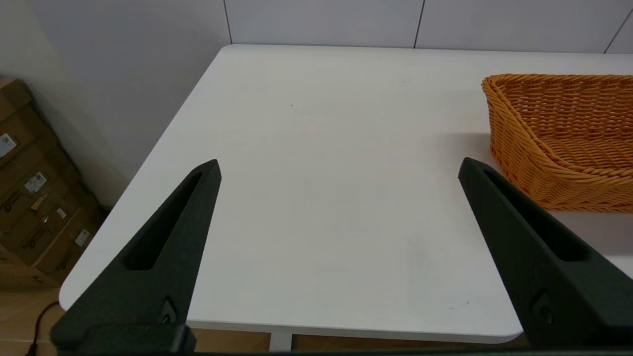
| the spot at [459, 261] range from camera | 12.4 in |
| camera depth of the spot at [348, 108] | 20.2 in |
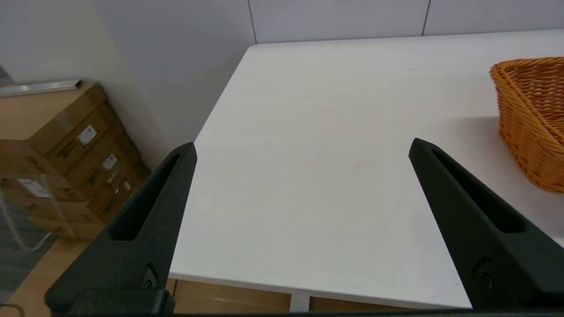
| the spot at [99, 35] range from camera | 32.8 in |
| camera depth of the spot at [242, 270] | 12.1 in |
